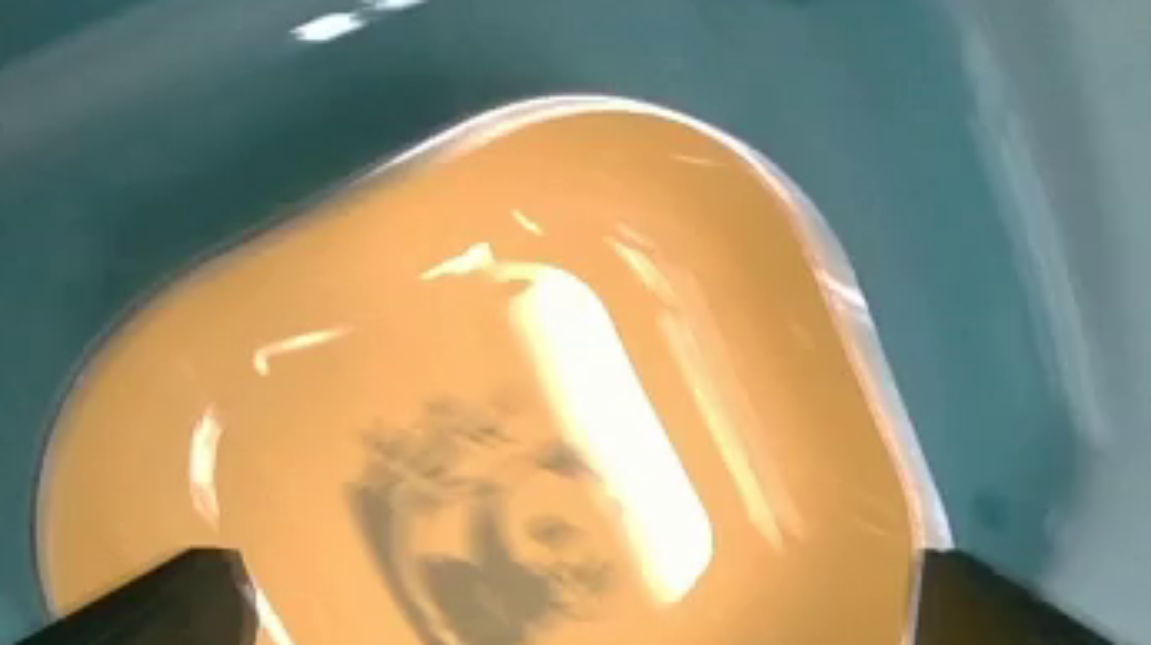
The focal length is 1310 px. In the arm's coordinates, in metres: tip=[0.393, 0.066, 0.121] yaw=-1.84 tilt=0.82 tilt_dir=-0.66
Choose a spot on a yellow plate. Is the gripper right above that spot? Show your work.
Yellow plate: at (530, 417)
Where the gripper would land: (402, 456)
Error right in the picture ≈ 0.024 m
Error up in the picture ≈ 0.006 m
Picture right, in the arm's axes = (cos(yaw), sin(yaw)) = (cos(-1.84), sin(-1.84)) = (-0.266, -0.964)
Picture up, in the arm's axes = (-sin(yaw), cos(yaw)) = (0.964, -0.266)
Move = error right × picture right + error up × picture up = 0.024 × (-0.266, -0.964) + 0.006 × (0.964, -0.266) = (-0.001, -0.025) m
Target = tip + move = (0.393, 0.066) + (-0.001, -0.025) = (0.392, 0.041) m
Length of the move = √((-0.001)² + (-0.025)²) = 0.025 m
Lined up (within 0.02 m)? 0.025 ≥ 0.02, so no
